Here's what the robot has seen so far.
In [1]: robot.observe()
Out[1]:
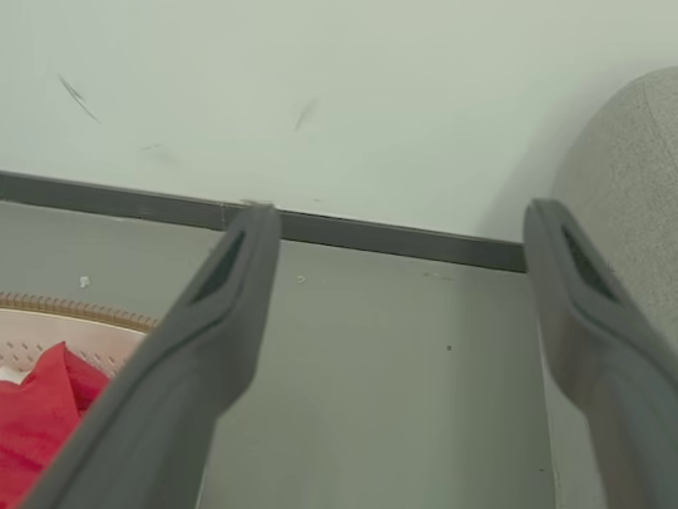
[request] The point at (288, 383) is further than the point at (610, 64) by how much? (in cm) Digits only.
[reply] 10.4
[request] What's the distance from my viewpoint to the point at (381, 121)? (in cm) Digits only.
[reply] 62.0
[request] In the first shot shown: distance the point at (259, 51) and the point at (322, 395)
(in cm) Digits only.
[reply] 33.9
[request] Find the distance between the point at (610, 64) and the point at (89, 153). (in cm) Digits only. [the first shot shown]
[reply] 56.6
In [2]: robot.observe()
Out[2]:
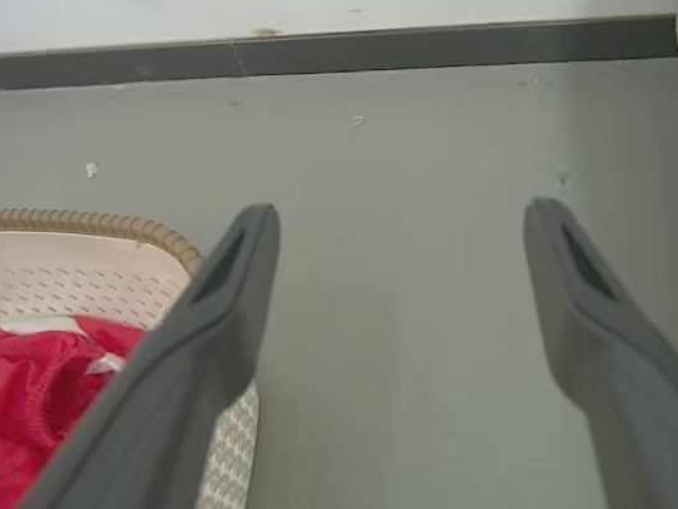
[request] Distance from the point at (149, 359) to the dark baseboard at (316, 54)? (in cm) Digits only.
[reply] 50.6
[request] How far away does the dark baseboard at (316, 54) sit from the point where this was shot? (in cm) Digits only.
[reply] 54.8
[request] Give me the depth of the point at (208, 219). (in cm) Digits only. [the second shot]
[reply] 51.3
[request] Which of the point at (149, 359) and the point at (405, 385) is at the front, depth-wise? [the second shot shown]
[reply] point at (149, 359)
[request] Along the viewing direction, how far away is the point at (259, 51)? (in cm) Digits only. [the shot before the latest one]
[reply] 58.5
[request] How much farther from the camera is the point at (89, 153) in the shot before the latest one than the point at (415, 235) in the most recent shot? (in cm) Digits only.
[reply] 25.3
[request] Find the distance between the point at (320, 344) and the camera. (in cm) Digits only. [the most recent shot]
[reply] 44.3
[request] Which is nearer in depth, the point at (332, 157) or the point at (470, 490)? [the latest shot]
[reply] point at (470, 490)
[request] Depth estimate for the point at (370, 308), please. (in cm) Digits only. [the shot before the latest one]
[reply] 69.9
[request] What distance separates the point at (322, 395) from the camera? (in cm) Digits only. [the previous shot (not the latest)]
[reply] 62.2
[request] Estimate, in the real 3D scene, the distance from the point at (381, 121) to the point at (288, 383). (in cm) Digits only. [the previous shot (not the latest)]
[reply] 27.5
